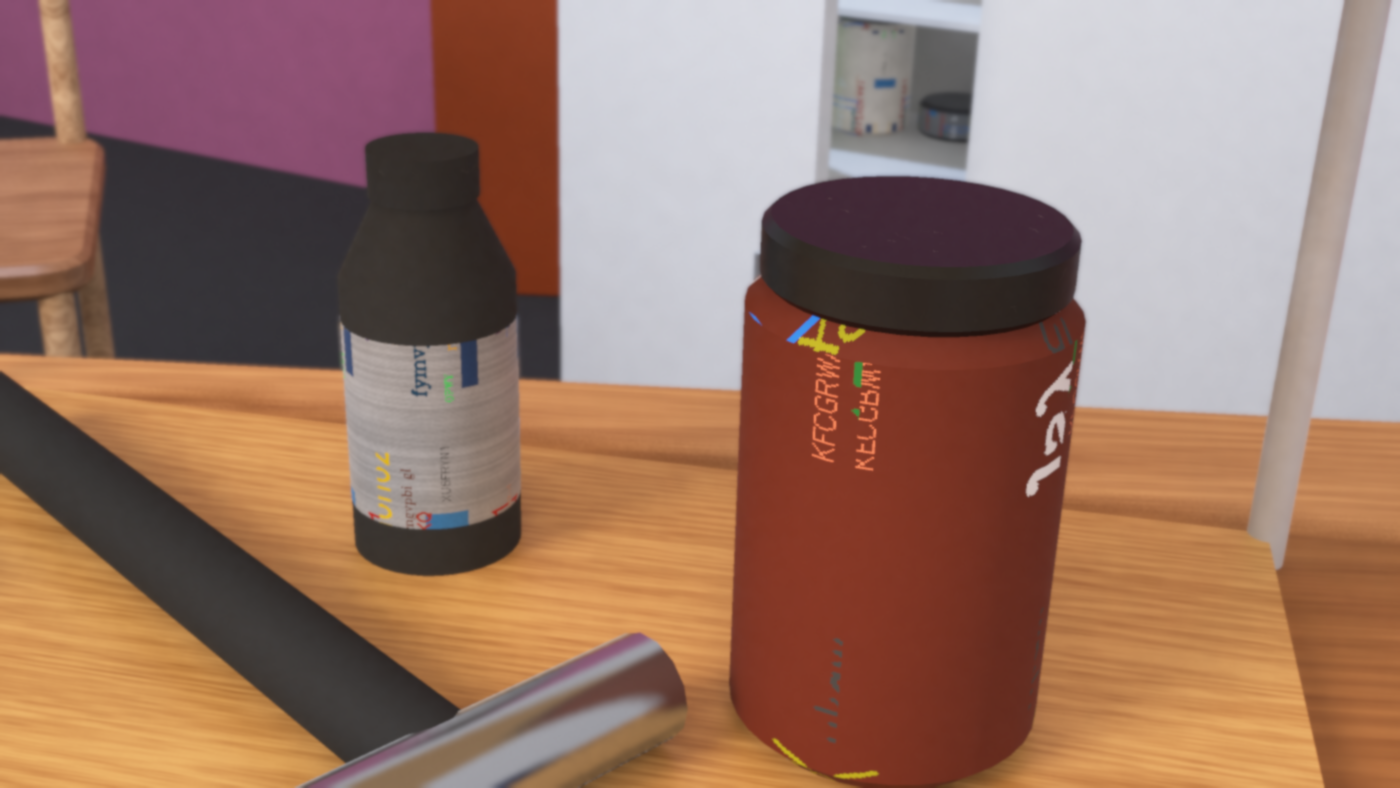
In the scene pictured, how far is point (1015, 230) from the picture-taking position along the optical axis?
0.345 meters

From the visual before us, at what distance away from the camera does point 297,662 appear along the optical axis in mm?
377

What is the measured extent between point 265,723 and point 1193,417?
0.358 meters

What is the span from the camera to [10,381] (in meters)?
0.514

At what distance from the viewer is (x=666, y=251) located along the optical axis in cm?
155.1

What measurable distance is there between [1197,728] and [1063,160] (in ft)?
3.592

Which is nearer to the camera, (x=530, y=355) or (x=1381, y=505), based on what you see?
(x=1381, y=505)

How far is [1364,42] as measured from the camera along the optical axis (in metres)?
0.429

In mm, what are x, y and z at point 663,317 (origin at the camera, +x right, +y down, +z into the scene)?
(-35, -74, 1581)

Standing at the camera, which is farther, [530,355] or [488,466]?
[530,355]

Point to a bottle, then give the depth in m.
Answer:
[430, 364], 0.432 m

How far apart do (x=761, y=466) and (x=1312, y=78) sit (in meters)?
1.107

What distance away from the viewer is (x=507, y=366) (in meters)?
0.448

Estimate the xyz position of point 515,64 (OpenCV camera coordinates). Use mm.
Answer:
(-278, -496, 2455)

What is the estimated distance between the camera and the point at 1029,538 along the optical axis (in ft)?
1.156

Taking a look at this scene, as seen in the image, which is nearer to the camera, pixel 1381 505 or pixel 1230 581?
pixel 1230 581

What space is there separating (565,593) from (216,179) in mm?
2880

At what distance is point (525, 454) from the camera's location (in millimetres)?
530
